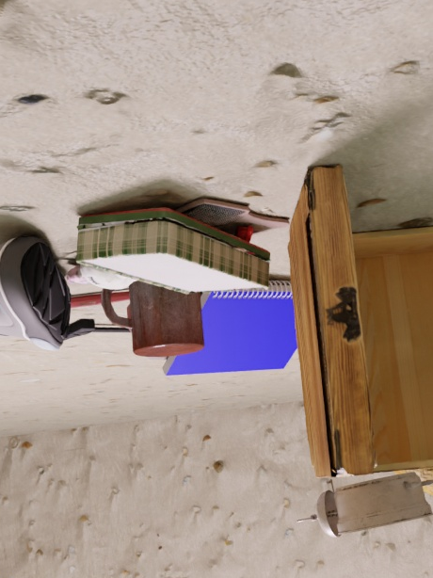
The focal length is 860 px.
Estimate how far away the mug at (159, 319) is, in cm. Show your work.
Edges: (101, 306), (202, 306)
Physical size across the line of sight ~ 12.1 cm
Apparent size = 202 - 101 = 101 px
Distance from the camera = focal length * physical size / apparent size = 860 * 12.1 / 101 = 103.0 cm
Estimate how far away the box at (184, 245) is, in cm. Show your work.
Edges: (77, 245), (269, 255)
Physical size across the line of sight ~ 19.7 cm
Apparent size = sqrt((269 - 77)**2 + (255 - 245)**2) = 192 px
Distance from the camera = focal length * physical size / apparent size = 860 * 19.7 / 192 = 88.2 cm
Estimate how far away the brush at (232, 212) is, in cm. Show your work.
Edges: (177, 208), (288, 223)
Physical size across the line of sight ~ 11.3 cm
Apparent size = sqrt((288 - 177)**2 + (223 - 208)**2) = 112 px
Distance from the camera = focal length * physical size / apparent size = 860 * 11.3 / 112 = 86.8 cm
